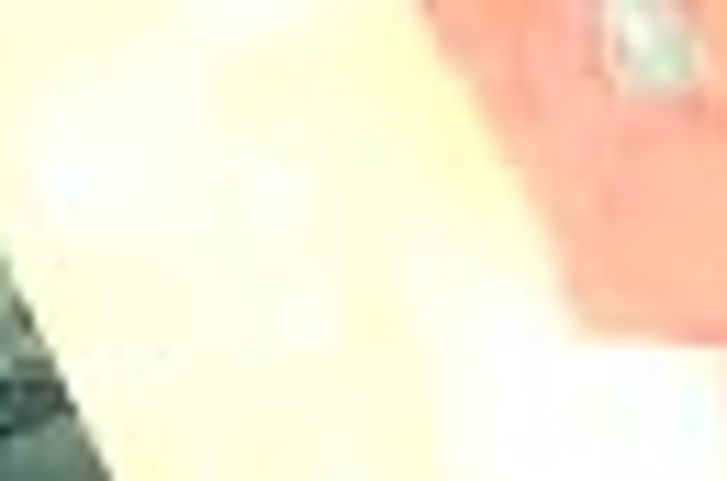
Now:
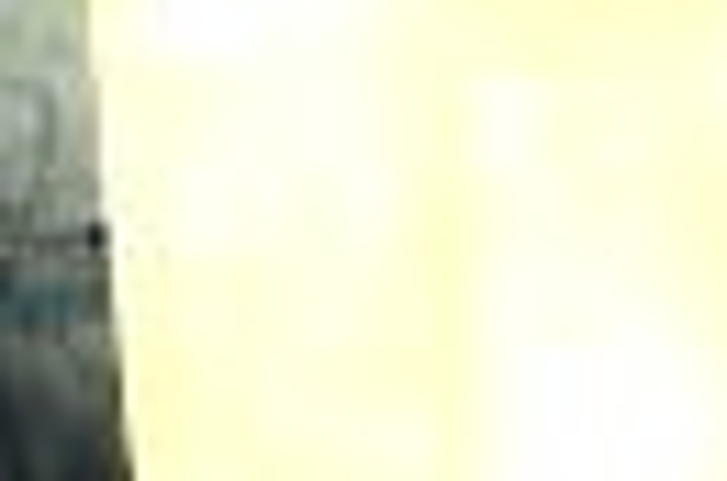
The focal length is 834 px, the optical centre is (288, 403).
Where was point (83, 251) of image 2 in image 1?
[46, 371]
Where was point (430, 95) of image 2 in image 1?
out of view
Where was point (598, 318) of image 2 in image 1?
out of view
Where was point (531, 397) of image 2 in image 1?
out of view
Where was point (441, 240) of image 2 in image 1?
out of view
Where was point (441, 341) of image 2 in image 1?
out of view
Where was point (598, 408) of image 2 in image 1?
out of view
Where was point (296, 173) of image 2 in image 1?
out of view
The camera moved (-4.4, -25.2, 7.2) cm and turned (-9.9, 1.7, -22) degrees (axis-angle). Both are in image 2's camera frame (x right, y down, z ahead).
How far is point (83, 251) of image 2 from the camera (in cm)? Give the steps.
In image 1: (46, 371)
Lens distortion: small
With the camera's turn undone = (46, 371) rotated by (9.9, -1.7, 22) degrees = (70, 129)
Parallax in y = 129 - 251 = -122 px
Pixels from centre = 129 - 403 = -274 px
Depth = (focal length * move down - pixels from centre * move ahead) / parallax = (834 * (-25.2) - (-274) * 7.2) / (-122) = (-21016.8 - (-1972.8)) / (-122) = -19044 / (-122) = 156.1 cm
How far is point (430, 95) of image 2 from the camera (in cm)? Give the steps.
In image 1: out of view, so can't triangulate
Depth by eye ≈ 23.0 cm
